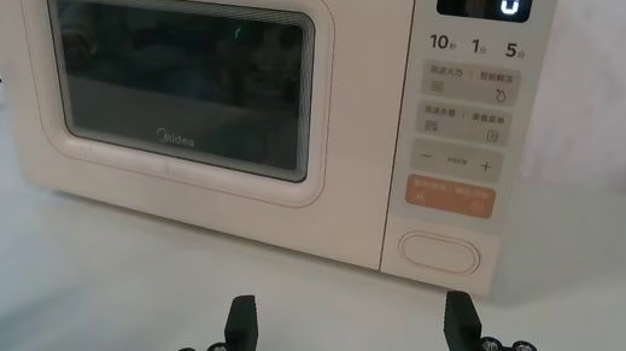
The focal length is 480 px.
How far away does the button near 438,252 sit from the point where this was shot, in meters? Maybe 0.339 meters.
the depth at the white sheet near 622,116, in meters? I'd estimate 0.598 meters.
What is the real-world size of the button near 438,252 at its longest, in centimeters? Roughly 5.6 centimeters at its longest.
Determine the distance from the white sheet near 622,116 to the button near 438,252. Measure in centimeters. ~40.9 centimeters
